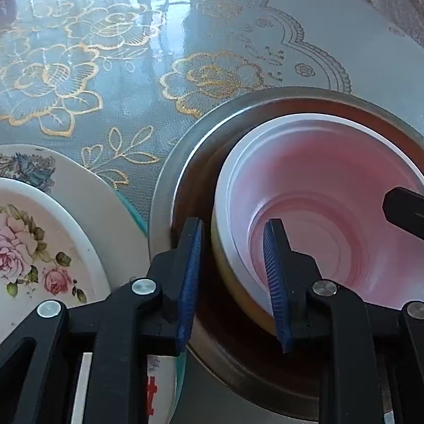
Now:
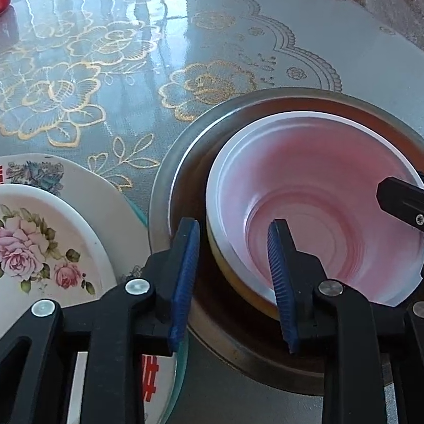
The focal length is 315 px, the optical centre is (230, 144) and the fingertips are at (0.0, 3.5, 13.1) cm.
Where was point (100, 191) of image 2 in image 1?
[93, 190]
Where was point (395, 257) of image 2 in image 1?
[404, 271]
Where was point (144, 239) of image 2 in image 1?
[142, 246]
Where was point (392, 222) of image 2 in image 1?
[398, 234]
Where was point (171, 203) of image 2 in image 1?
[175, 204]
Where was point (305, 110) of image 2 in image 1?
[318, 112]
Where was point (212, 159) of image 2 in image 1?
[222, 159]
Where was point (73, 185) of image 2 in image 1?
[64, 181]
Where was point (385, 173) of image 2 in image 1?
[394, 183]
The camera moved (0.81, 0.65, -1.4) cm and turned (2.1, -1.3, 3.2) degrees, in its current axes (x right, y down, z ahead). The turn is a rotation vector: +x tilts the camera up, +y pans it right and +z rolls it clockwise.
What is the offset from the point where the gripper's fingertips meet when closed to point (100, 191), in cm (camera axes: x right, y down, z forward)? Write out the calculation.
In image 1: (93, 190)
Lens distortion: significant, but it mostly cancels in the depth
Corrected for the turn = (93, 190) rotated by (-2.1, 1.3, -3.2) degrees = (104, 209)
Shift in y = 209 − 191 = 18 px
Pixels from centre = 209 − 144 = 65 px
Depth = (focal length × move down − pixels from centre × move ahead) ÷ shift = (315 × 0.65 − 65 × (-1.4)) ÷ 18 = (204.75 − (-91)) ÷ 18 = 295.75 ÷ 18 = 16.4 cm
Right of the camera ≈ -7.3 cm
Down from the camera ≈ 2.6 cm
From the fingertips = (right, down, depth) − fingertips = (-7.3, 2.6, 16.4) − (0.0, 3.5, 13.1) = (-7.3, -0.9, 3.3) cm
Between the fingers? no
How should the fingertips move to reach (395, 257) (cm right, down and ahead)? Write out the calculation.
In image 1: (404, 271)
Lens distortion: too large to triangulate
Depth by eye ≈ 13.9 cm
Right of the camera ≈ 8.5 cm
Down from the camera ≈ 5.9 cm
From the fingertips = (right, down, depth) − fingertips = (8.5, 5.9, 13.9) − (0.0, 3.5, 13.1) = (8.5, 2.4, 0.8) cm
Between the fingers? no
